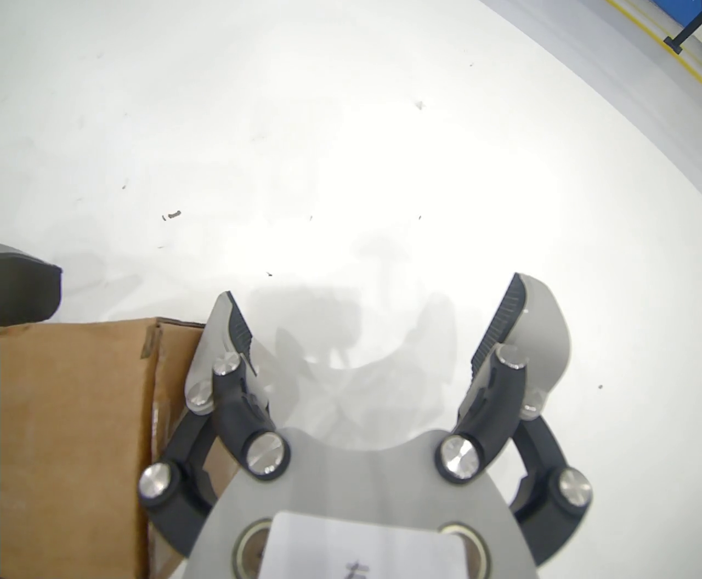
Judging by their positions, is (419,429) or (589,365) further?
(589,365)

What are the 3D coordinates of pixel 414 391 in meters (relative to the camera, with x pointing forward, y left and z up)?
(0.159, -0.035, -0.070)

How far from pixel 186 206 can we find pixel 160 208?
18mm

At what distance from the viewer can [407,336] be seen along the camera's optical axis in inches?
6.62

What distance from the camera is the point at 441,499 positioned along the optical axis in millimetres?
50

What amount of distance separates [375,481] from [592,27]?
263.0cm

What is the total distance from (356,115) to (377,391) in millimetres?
206

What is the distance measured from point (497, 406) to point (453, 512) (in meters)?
0.025

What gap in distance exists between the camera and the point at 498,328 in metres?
0.087

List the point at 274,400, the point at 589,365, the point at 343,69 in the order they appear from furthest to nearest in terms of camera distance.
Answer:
the point at 343,69 > the point at 589,365 > the point at 274,400

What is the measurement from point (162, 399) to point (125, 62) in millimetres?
286

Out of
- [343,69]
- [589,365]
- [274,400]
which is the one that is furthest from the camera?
[343,69]

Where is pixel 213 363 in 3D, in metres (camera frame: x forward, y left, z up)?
(0.084, 0.047, -0.028)

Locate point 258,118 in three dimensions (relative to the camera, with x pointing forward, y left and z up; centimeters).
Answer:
(19.9, 7.7, 12.2)

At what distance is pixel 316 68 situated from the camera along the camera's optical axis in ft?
0.720

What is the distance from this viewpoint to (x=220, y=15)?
226mm

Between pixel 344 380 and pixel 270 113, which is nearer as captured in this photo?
pixel 344 380

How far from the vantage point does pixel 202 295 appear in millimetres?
159

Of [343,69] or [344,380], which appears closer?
[344,380]

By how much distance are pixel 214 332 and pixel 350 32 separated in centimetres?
29.2

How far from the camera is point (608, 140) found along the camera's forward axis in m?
0.241

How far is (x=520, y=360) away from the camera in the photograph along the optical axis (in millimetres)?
69

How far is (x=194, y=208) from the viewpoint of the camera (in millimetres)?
173
